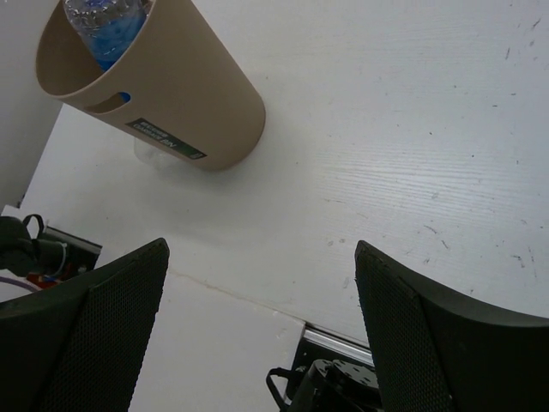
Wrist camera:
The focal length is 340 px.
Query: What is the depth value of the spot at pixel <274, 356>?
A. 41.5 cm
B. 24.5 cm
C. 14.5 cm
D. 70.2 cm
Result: A
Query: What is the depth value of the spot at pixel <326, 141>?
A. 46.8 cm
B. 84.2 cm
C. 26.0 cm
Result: A
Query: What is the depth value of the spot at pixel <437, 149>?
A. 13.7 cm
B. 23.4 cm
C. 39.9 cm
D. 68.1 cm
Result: C
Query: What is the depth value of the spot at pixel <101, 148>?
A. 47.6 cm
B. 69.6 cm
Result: B
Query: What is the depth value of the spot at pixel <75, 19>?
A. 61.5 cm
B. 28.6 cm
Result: B
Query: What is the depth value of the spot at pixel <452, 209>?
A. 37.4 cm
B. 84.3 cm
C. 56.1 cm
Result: A
